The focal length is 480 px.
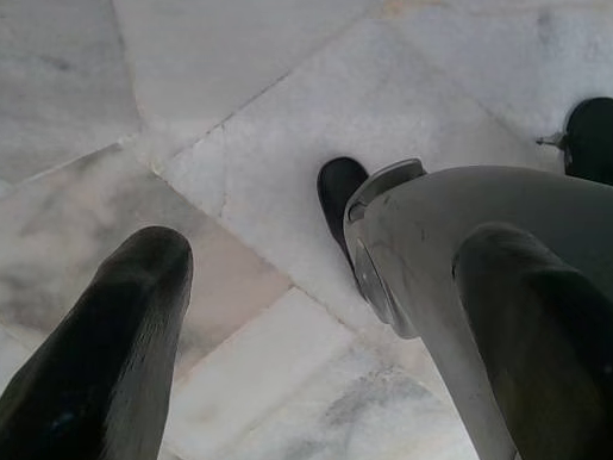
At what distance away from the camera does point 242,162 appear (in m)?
0.587

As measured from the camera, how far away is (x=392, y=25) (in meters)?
0.563

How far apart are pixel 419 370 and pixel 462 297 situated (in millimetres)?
575

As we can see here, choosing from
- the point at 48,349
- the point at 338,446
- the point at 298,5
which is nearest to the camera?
the point at 48,349

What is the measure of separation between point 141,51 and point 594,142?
55.5 centimetres

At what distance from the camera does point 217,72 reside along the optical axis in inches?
22.29

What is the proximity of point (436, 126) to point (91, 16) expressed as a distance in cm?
43.1

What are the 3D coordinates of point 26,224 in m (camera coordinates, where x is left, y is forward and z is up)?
(0.357, 0.599, 0.007)

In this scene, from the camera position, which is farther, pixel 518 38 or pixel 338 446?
pixel 338 446

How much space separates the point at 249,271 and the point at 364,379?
0.212m

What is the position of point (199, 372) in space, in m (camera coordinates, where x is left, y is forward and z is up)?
(0.142, 0.637, -0.191)

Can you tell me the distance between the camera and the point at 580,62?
57.5cm

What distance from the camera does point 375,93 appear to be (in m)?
0.577

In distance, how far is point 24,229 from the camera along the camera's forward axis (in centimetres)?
60.0

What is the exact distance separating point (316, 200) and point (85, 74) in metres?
0.317

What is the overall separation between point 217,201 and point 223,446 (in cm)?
34.1

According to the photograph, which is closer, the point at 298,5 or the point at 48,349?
the point at 48,349

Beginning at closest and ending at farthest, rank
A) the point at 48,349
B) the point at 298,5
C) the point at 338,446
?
the point at 48,349
the point at 298,5
the point at 338,446

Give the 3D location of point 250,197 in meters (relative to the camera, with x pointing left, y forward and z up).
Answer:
(0.068, 0.595, 0.040)

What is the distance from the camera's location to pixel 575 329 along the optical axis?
67 mm

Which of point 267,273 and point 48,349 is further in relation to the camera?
point 267,273

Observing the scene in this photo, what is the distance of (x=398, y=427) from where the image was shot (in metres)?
0.657

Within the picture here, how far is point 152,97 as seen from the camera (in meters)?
0.570
